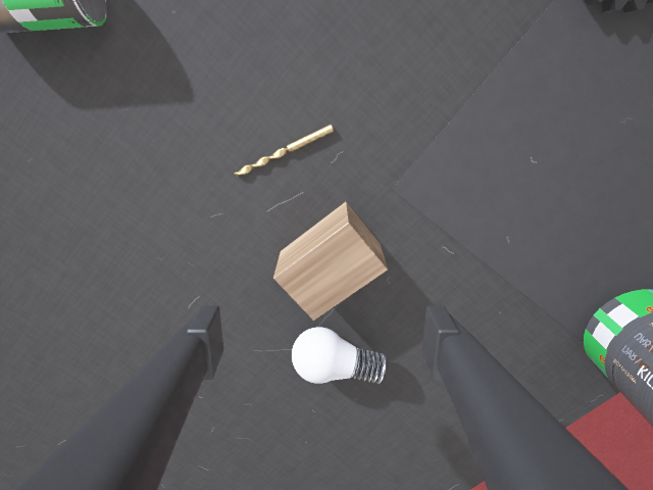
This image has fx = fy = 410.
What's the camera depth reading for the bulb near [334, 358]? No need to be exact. 0.21 m
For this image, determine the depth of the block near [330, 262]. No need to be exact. 0.18 m
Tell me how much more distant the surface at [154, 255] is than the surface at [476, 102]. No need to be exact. 0.03 m
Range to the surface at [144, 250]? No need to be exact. 0.22 m
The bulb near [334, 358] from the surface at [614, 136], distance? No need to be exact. 0.17 m
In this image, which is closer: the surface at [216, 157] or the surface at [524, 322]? the surface at [216, 157]
